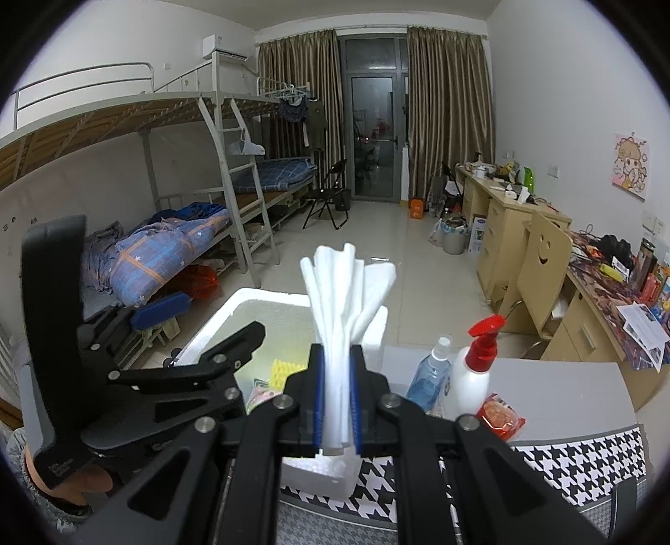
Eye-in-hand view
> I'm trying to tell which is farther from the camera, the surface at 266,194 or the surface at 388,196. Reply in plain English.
When the surface at 266,194 and the surface at 388,196 are compared by camera distance, the farther is the surface at 388,196.
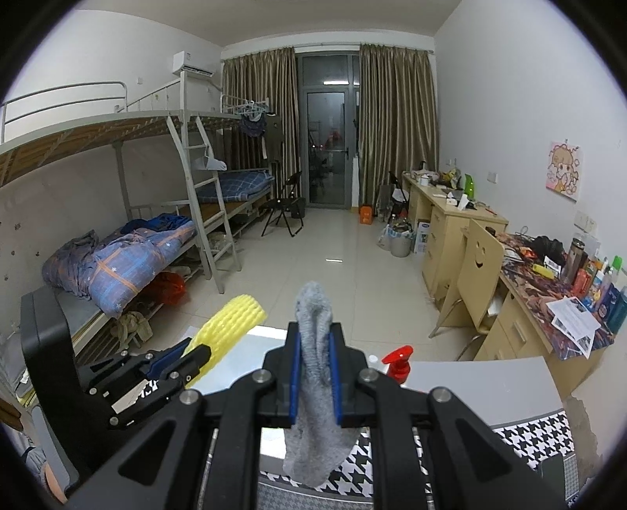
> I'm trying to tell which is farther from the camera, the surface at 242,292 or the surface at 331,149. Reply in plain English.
When the surface at 242,292 and the surface at 331,149 are compared by camera distance, the farther is the surface at 331,149.
